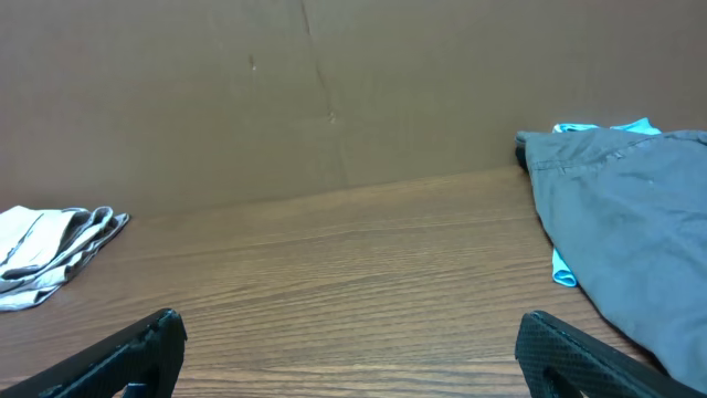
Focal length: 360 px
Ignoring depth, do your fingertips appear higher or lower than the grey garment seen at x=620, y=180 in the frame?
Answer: Lower
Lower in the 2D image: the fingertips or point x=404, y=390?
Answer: Point x=404, y=390
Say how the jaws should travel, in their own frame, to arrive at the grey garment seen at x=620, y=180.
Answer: Right by 30.2 centimetres; down by 7.7 centimetres; forward by 30.2 centimetres
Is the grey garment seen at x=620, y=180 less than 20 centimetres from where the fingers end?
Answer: No
